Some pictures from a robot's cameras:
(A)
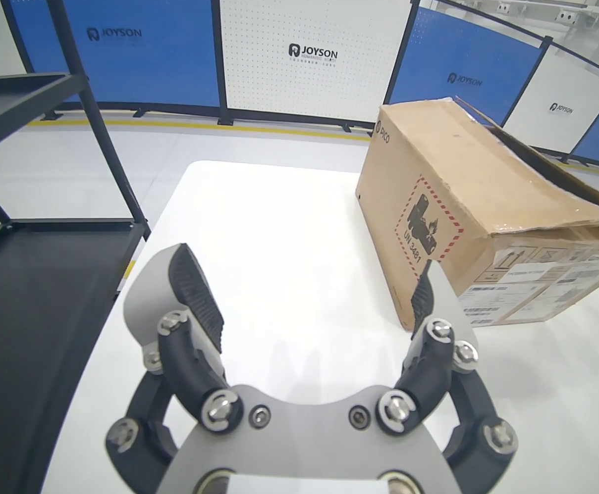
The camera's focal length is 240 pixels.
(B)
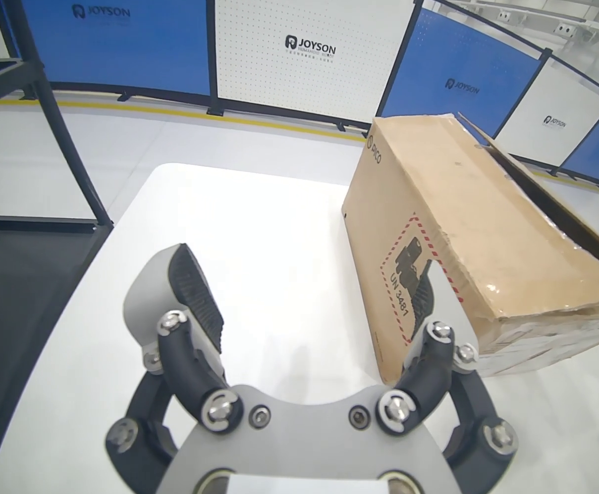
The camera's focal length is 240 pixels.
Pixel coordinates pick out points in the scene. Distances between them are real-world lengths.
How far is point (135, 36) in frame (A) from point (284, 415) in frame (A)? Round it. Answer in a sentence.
From point (135, 36) in frame (A) to point (284, 415) in frame (A) it is 2.6 metres.
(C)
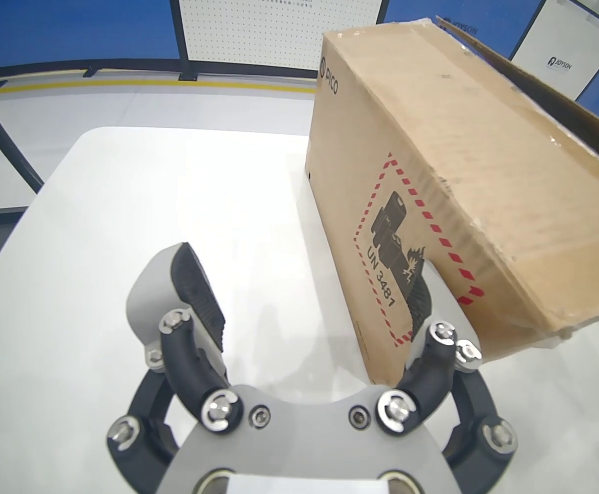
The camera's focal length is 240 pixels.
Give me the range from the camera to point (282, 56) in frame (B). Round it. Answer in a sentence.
From the look of it, point (282, 56) in frame (B) is 1.9 metres from the camera.
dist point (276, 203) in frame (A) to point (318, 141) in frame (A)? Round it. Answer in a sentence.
The real-world distance between point (276, 203) in frame (A) and point (318, 141) in frame (A) is approximately 1.9 metres.
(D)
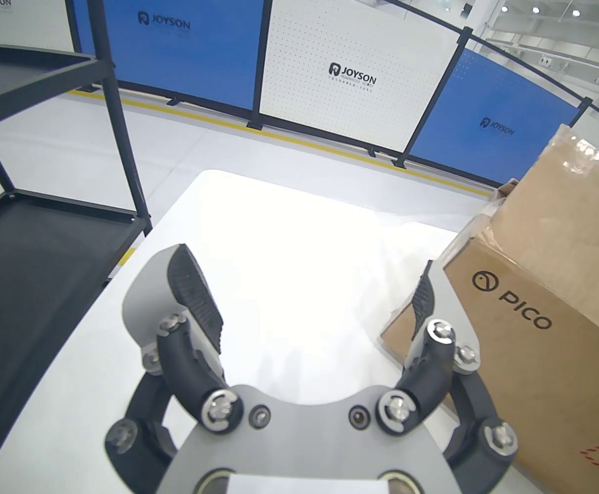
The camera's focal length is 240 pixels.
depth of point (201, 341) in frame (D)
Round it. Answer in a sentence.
The camera is separated from point (201, 341) in frame (D) by 0.1 metres.
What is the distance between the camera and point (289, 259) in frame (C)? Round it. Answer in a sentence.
Point (289, 259) in frame (C) is at a depth of 0.3 metres.
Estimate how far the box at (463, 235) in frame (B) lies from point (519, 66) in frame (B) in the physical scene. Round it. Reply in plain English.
Straight-line distance, point (519, 66) in frame (B) to the box at (463, 235) in frame (B): 3.1 metres.
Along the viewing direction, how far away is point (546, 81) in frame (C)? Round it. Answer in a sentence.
Point (546, 81) in frame (C) sits 2.2 metres from the camera.
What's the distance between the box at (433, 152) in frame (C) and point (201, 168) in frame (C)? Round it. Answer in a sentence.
The direct distance between the box at (433, 152) in frame (C) and point (201, 168) in frame (C) works out to 0.3 metres.
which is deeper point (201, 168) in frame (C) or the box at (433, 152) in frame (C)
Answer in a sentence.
Given point (201, 168) in frame (C) and the box at (433, 152) in frame (C), the farther one from the lens is point (201, 168) in frame (C).
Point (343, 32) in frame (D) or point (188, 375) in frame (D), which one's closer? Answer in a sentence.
Comparing point (188, 375) in frame (D) with point (343, 32) in frame (D), the nearer to the camera is point (188, 375) in frame (D).
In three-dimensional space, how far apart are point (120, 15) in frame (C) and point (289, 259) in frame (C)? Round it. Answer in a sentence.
The distance from point (120, 15) in frame (C) to point (289, 259) in frame (C) is 2.3 metres.
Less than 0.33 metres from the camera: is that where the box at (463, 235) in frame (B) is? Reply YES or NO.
YES
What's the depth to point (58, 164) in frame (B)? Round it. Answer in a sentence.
Point (58, 164) in frame (B) lies at roughly 1.3 metres from the camera.
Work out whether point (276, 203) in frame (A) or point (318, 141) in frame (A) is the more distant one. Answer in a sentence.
From the camera's viewpoint, the farther of point (276, 203) in frame (A) and point (318, 141) in frame (A) is point (318, 141) in frame (A).
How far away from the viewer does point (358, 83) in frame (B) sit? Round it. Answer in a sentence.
The distance between the lens and point (358, 83) in frame (B) is 2.0 metres.
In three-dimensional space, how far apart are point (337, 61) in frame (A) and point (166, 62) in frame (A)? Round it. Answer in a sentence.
Point (166, 62) in frame (A) lies at a distance from point (337, 61) in frame (A) of about 1.4 metres.
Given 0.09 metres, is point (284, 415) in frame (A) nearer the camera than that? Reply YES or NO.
YES
